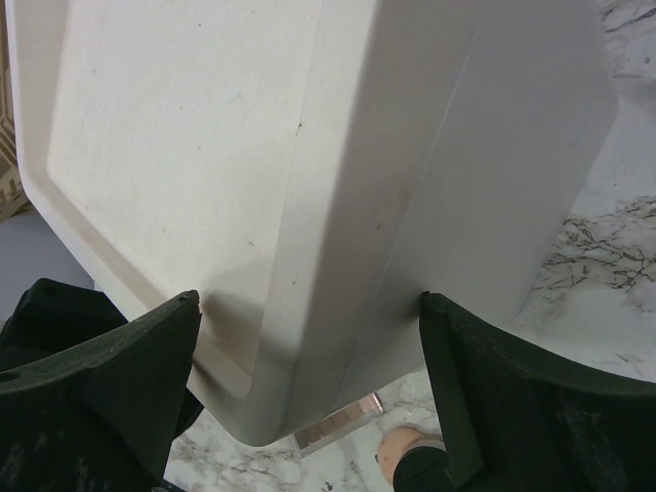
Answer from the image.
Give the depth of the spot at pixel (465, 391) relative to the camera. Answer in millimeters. Roughly 101 mm.
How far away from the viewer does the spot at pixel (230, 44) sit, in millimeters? The depth is 145 mm.
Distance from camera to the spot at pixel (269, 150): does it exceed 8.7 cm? yes
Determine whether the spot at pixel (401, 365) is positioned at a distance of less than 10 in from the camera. yes
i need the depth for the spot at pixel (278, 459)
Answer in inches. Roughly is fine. 19 in.
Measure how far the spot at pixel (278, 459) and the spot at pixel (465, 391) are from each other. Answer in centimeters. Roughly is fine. Close to 44 cm.
